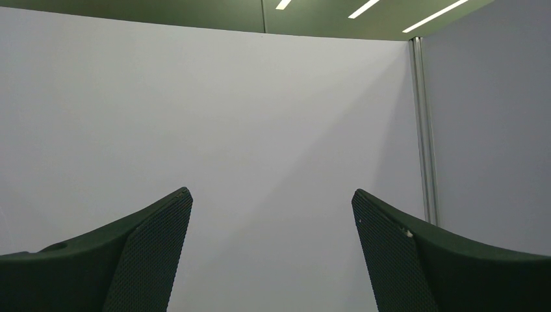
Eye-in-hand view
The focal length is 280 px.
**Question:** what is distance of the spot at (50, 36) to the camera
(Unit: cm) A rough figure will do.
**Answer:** Approx. 54 cm

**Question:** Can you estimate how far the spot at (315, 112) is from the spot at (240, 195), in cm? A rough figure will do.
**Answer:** Approx. 29 cm

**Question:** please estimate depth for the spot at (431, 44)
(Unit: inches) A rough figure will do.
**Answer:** Approx. 33 in

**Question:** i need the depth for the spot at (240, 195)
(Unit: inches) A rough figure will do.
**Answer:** Approx. 26 in

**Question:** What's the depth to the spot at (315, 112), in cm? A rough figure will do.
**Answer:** Approx. 75 cm

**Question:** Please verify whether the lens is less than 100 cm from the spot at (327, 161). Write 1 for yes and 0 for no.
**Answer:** 1

